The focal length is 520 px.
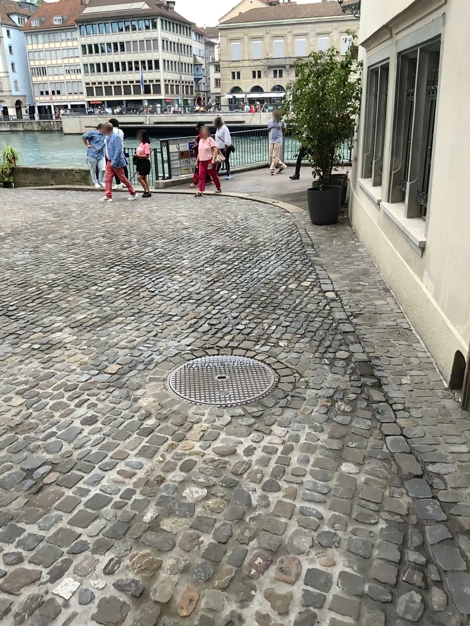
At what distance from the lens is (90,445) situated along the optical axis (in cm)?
265

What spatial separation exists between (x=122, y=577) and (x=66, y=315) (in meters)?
2.93

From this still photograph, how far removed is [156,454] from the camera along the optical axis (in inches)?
101

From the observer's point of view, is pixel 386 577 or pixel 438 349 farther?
pixel 438 349

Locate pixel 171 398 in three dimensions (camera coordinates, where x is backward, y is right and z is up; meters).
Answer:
(-3.12, -0.38, -0.55)

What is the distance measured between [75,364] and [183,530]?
1.79m

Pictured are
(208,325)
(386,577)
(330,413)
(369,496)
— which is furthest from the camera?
(208,325)

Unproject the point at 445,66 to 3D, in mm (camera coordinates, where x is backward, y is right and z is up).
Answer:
(-3307, 1342, 1525)

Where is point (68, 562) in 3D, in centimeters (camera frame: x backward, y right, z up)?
(-193, -61, -95)

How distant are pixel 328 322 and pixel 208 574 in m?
2.59

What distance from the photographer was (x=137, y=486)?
7.67 feet

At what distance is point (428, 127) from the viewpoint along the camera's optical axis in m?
4.70

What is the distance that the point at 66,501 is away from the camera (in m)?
2.25

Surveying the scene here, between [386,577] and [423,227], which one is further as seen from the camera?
[423,227]

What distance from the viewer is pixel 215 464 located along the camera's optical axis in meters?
2.49

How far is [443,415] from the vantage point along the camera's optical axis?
2.87 metres

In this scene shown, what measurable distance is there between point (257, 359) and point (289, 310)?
96 cm

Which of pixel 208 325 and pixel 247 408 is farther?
pixel 208 325

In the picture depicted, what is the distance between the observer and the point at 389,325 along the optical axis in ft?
13.5

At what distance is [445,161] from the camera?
342 cm

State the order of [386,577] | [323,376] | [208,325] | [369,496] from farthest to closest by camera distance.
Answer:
1. [208,325]
2. [323,376]
3. [369,496]
4. [386,577]

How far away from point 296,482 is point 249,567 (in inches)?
21.1

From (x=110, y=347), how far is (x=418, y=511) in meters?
2.41
